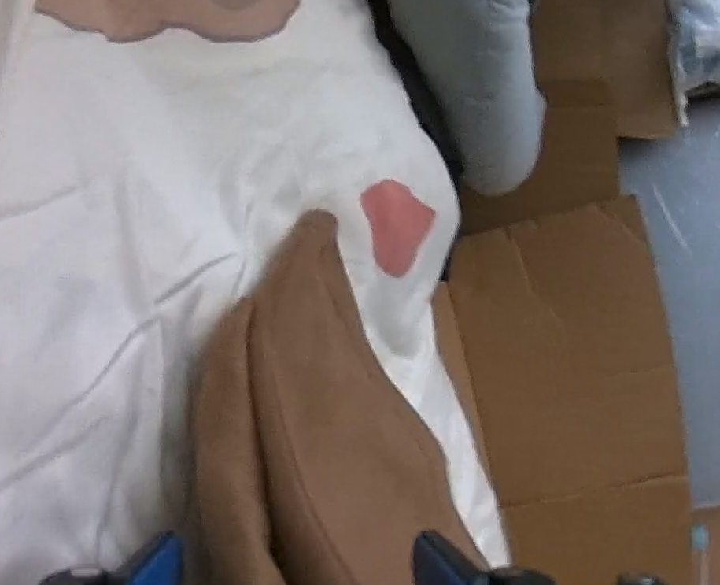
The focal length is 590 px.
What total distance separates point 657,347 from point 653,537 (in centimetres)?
20.9

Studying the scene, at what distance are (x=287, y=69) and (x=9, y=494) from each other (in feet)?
0.695

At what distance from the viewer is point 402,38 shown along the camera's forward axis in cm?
35.3

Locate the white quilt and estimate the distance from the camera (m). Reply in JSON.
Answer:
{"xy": [51, 183], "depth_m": 0.158}

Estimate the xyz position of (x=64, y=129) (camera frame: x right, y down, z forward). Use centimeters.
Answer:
(-9.4, -5.7, 16.8)

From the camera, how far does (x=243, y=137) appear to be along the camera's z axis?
0.238 metres

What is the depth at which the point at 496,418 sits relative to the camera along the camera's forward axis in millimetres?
636

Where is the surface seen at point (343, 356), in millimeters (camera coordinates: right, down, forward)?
(-7, 28, 252)

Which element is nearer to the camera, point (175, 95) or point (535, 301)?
point (175, 95)

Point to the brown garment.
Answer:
(303, 419)

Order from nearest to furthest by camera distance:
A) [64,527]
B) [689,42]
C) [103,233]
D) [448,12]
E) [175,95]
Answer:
[64,527]
[103,233]
[175,95]
[448,12]
[689,42]

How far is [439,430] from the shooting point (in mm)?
398

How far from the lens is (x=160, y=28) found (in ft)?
0.706

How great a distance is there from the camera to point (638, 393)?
0.577 meters

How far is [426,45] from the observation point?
1.112 ft

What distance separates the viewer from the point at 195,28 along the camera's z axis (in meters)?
0.225

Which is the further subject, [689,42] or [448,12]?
[689,42]

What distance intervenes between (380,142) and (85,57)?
0.518ft

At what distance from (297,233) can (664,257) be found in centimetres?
49.7
